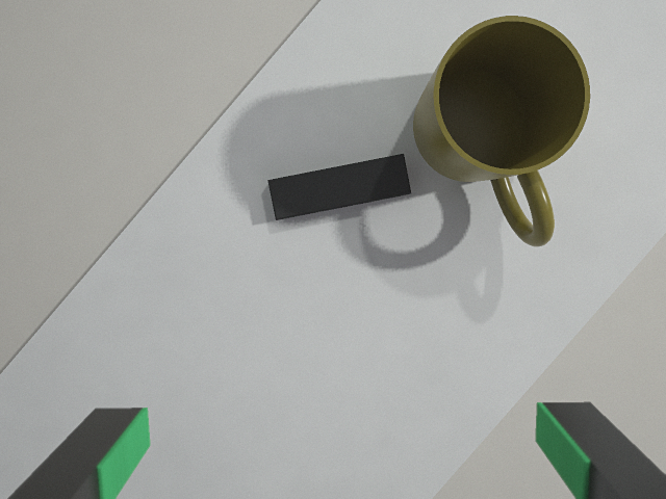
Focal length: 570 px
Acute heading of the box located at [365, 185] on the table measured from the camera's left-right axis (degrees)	11 deg
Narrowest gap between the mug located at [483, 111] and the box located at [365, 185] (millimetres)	10 millimeters
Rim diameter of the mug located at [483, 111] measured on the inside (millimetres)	67 millimeters
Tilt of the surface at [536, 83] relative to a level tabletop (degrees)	88 deg
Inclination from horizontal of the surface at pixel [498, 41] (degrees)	88 deg
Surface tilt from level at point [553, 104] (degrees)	88 deg
